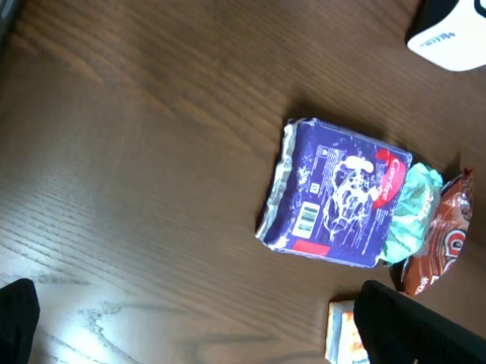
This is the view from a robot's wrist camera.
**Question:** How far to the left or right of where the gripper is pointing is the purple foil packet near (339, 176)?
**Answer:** It's 5.2 inches right.

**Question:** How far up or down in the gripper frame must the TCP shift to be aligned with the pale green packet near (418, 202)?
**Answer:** Shift 4.0 inches down.

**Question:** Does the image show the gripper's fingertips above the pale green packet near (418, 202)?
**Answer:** No.

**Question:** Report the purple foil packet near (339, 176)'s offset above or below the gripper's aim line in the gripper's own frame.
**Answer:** It's 2.2 inches down.

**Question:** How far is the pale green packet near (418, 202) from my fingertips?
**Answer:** That's about 13.8 inches.

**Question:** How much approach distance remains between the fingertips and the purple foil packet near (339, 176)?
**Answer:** The purple foil packet near (339, 176): 8.0 inches.

